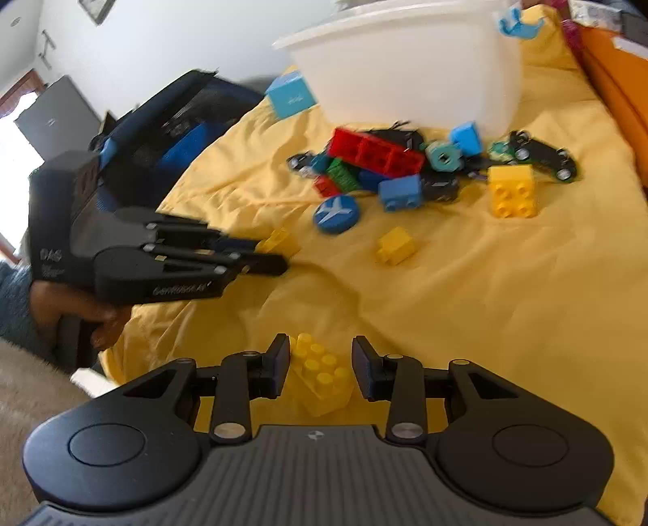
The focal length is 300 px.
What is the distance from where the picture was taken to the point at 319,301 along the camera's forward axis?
0.201m

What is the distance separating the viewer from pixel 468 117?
0.233 metres

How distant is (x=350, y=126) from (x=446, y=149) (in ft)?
0.588

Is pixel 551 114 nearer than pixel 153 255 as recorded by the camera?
No

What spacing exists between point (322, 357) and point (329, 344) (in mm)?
41

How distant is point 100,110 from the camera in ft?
5.118

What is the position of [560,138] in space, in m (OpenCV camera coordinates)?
(0.219, -0.122, 0.191)

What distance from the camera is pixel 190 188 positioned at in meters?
0.414

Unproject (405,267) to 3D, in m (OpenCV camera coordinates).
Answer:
(0.055, -0.003, 0.192)

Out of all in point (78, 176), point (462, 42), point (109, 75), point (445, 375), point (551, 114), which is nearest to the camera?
point (445, 375)

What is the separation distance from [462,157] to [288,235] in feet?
0.514

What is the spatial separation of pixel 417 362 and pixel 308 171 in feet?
0.800

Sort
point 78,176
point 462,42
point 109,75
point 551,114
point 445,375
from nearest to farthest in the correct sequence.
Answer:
point 445,375 → point 78,176 → point 462,42 → point 551,114 → point 109,75

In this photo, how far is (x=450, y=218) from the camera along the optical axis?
0.652 feet

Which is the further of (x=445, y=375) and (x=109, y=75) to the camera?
(x=109, y=75)

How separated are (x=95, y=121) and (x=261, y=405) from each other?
2725mm

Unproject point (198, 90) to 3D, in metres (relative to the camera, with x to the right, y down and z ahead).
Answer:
(-0.338, -0.501, 0.674)

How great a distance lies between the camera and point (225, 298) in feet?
0.788

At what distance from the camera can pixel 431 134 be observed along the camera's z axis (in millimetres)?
268

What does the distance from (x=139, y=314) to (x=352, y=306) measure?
234mm

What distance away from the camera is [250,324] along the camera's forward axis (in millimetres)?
213

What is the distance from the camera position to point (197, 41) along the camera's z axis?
0.853 meters

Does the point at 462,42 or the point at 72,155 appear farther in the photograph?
the point at 462,42
